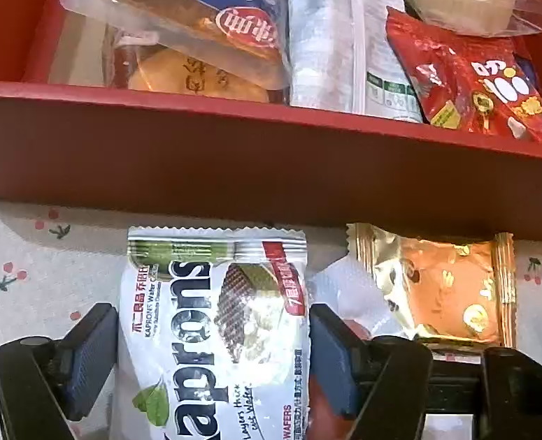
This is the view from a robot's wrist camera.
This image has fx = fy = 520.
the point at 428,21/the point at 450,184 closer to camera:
The point at 450,184.
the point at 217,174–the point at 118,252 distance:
4.8cm.
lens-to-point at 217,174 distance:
16.5cm.
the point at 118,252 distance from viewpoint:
18.1cm.
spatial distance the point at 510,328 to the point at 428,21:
14.4cm.
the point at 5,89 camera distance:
12.3cm.
